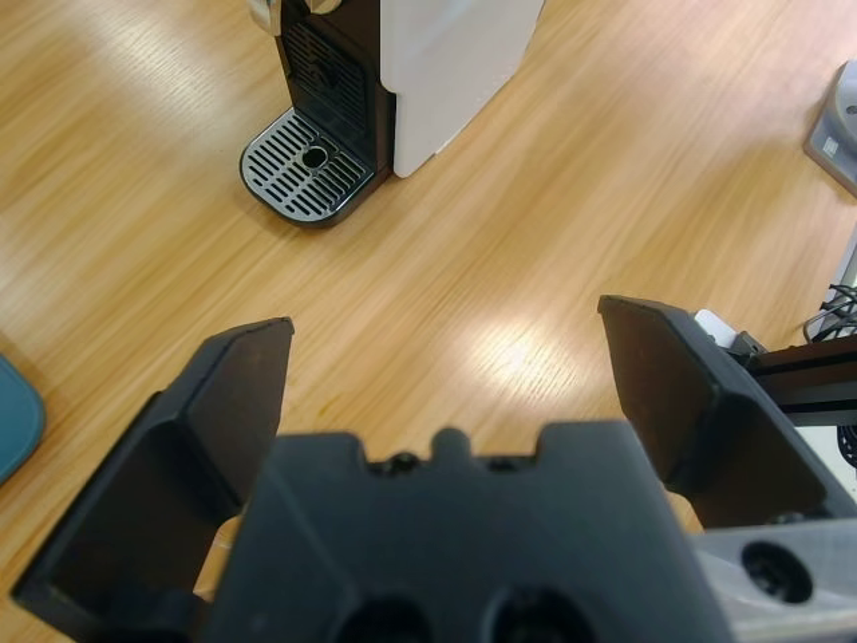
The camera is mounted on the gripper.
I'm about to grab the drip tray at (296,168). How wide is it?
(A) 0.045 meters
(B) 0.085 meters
B
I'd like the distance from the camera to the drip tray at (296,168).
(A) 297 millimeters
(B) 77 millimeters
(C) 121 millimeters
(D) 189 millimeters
A
